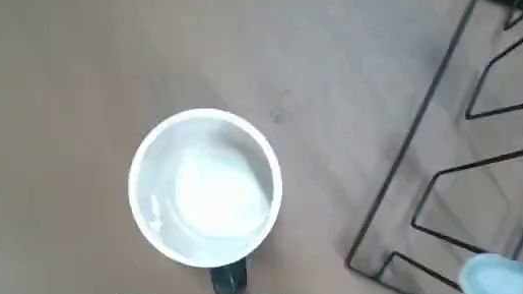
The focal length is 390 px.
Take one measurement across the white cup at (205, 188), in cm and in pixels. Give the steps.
Physical size ≈ 9.4 cm
Edge pixels: (205, 109), (205, 268)
Apparent size = 268 - 109 = 159 px
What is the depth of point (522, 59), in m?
0.285
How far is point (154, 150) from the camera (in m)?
0.247
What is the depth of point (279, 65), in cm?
31.4
